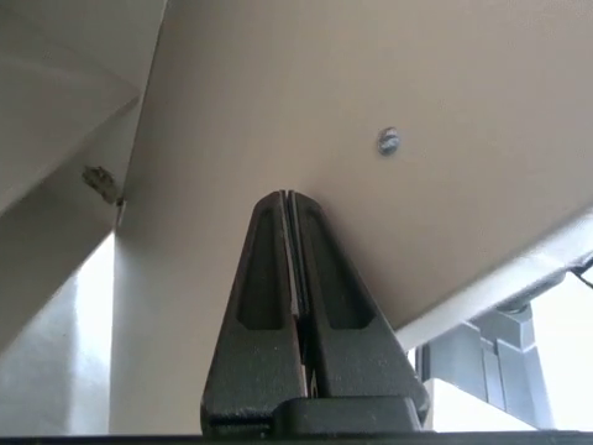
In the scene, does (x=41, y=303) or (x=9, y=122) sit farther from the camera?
(x=41, y=303)

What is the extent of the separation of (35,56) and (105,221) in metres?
0.300

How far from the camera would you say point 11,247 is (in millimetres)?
551

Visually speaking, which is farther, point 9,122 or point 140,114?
point 140,114

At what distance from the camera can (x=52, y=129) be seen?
0.382 metres

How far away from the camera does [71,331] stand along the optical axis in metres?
0.658

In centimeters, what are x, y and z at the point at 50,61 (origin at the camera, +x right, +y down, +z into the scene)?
(-27.5, -18.1, 42.7)

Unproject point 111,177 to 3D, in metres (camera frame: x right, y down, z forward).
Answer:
(-0.276, -0.068, 0.581)

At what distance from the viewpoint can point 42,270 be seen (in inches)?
22.06

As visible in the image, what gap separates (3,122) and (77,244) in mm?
295

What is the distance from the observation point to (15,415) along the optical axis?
21.75 inches

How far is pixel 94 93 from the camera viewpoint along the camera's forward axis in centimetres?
43.8

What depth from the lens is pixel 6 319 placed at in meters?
0.502

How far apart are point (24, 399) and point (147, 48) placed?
541 mm

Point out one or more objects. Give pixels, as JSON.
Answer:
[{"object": "screw", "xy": [389, 141]}, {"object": "pale panel", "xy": [457, 74]}]

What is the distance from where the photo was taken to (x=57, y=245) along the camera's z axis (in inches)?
23.28

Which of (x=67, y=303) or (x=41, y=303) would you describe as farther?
(x=67, y=303)

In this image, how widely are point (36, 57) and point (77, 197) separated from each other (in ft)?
0.849
